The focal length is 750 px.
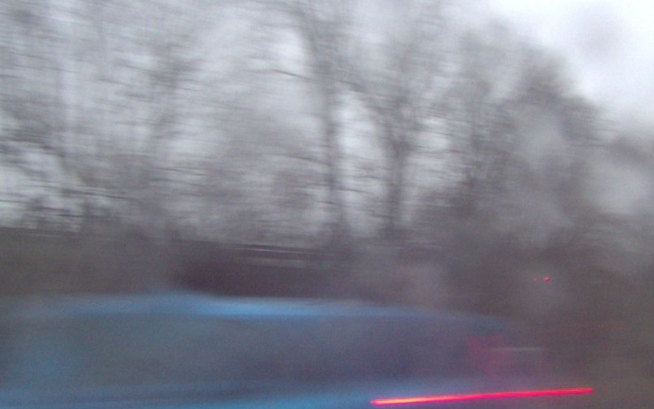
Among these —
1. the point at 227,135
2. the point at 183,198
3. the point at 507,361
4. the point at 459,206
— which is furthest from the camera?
the point at 459,206

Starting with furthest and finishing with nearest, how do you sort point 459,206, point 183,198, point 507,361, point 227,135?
1. point 459,206
2. point 227,135
3. point 183,198
4. point 507,361

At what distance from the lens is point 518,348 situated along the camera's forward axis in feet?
15.2

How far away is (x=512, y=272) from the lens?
21.3 meters

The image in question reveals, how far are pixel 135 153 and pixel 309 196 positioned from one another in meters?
4.30

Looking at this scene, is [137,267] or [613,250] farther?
[613,250]

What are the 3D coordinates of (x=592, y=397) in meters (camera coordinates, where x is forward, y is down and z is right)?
(4.71, 1.18, 1.70)

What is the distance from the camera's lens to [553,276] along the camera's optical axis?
21256mm

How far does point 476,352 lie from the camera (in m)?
4.29

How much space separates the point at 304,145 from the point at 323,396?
1470cm

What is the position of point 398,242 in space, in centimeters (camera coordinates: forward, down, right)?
(1807, 88, 172)

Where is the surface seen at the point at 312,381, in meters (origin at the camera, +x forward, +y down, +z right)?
(3.59, 0.83, -0.07)

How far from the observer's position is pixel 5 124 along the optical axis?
18.6 meters

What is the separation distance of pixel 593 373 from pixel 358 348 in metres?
1.56

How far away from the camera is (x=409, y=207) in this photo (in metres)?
21.7

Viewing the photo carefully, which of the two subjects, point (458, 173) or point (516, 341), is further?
point (458, 173)

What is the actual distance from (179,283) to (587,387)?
30.1ft

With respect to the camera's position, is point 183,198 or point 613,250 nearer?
point 183,198

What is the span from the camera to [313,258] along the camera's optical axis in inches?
663

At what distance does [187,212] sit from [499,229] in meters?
11.5

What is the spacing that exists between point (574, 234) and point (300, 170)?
7494 mm

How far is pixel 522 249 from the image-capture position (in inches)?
821

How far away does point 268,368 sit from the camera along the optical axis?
3633mm
